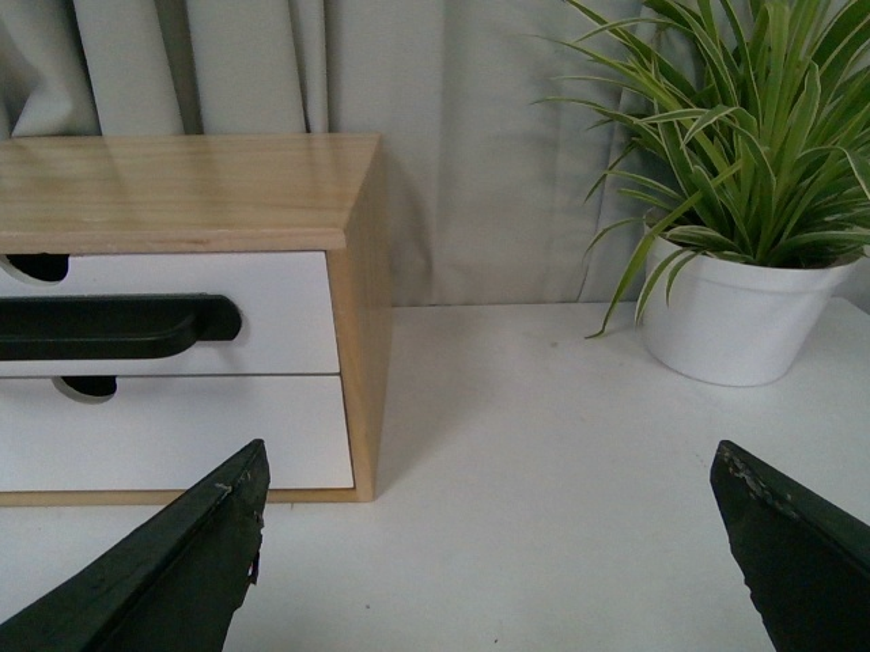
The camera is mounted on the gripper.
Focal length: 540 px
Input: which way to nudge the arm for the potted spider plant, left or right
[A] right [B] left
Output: [A] right
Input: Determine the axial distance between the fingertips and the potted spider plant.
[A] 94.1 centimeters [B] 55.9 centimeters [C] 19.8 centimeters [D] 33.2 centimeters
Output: [D] 33.2 centimeters
